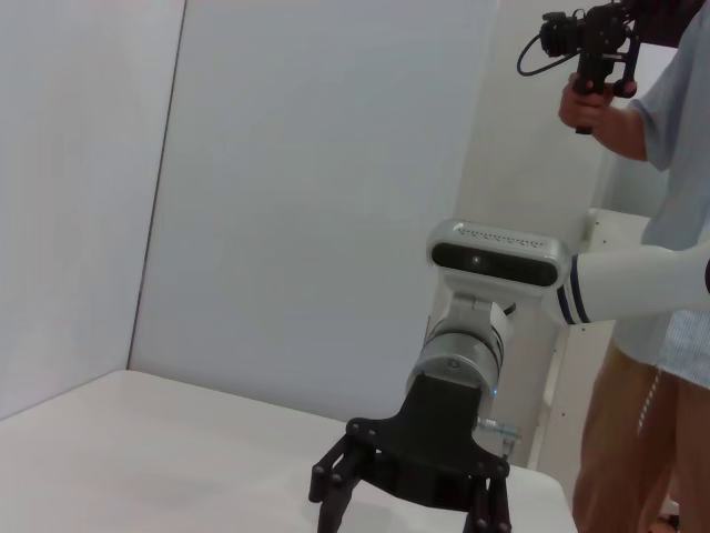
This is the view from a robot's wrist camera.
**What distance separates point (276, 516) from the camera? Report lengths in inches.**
Approx. 24.0 inches.

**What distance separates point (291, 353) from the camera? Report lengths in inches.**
Approx. 35.5 inches.

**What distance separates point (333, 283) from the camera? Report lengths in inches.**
Approx. 35.1 inches.

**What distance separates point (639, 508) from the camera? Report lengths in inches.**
Approx. 40.0 inches.

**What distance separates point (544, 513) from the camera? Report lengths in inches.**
Approx. 28.3 inches.

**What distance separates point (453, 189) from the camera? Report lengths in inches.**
Approx. 34.2 inches.

